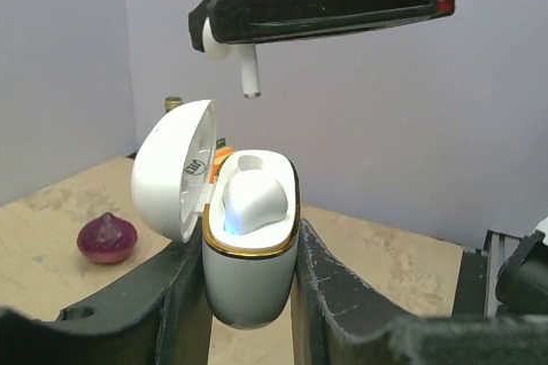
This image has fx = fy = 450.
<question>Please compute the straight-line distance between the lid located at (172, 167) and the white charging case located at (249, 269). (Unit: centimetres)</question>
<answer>2.7 centimetres.</answer>
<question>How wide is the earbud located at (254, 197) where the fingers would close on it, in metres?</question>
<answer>0.014 metres.</answer>
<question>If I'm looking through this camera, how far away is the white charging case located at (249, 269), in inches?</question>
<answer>3.7 inches.</answer>
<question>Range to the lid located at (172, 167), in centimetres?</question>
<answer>9.6 centimetres.</answer>
